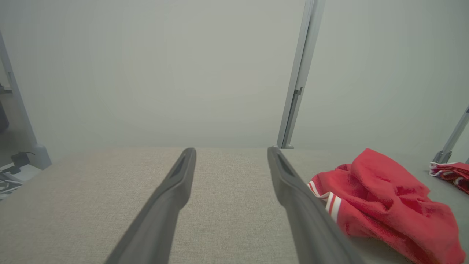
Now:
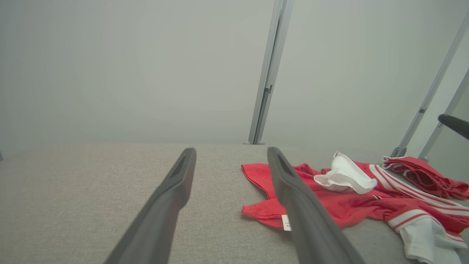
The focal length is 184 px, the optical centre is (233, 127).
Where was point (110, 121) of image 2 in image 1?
[145, 125]
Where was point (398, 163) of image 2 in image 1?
[448, 170]
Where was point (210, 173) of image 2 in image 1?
[246, 178]
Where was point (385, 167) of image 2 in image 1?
[433, 174]
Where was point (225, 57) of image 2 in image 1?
[254, 60]
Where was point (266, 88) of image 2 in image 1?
[296, 90]
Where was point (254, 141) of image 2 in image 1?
[282, 145]
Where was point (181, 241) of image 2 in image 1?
[226, 248]
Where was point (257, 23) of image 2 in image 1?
[287, 24]
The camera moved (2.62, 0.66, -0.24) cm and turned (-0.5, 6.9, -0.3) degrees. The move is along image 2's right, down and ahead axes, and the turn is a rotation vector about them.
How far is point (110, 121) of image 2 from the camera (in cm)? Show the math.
In image 1: (145, 125)
Lens distortion: small
Without the rotation = (145, 125) rotated by (0.5, -6.9, 0.3) degrees = (116, 123)
Disparity in x = 116 − 110 = 6 px, too small to triangulate
Depth by eye ≈ 63.2 cm
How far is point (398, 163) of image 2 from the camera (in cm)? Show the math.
In image 1: (448, 170)
Lens distortion: too large to triangulate
Depth by eye ≈ 45.2 cm
